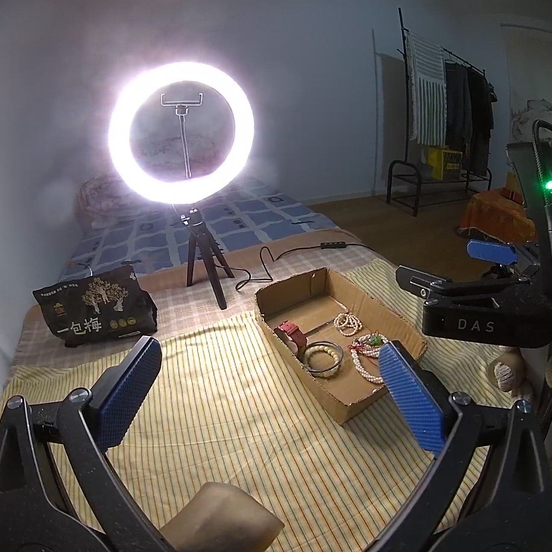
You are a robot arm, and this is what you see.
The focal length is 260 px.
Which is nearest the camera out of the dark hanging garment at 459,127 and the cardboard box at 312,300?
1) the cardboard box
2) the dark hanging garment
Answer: 1)
